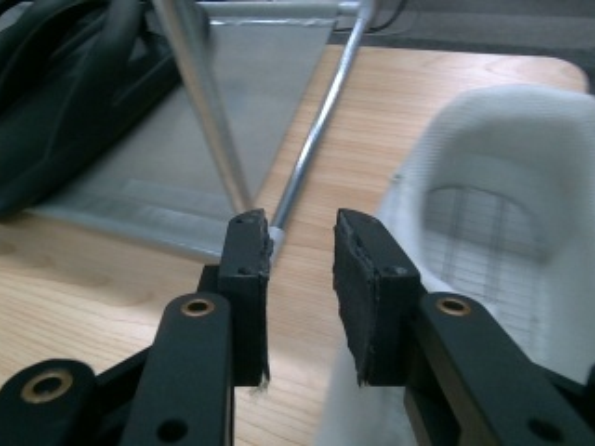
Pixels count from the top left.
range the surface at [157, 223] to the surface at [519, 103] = 8.1 inches
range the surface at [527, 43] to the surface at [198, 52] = 62.1 inches
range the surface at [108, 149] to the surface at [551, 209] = 11.4 inches
